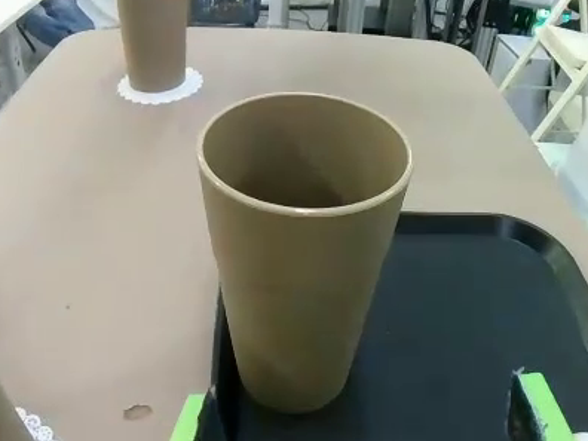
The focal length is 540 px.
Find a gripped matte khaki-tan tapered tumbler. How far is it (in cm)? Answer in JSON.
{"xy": [305, 172], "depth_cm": 26.3}
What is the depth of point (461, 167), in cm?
50.8
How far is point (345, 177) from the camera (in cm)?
25.9
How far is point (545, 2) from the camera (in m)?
2.26
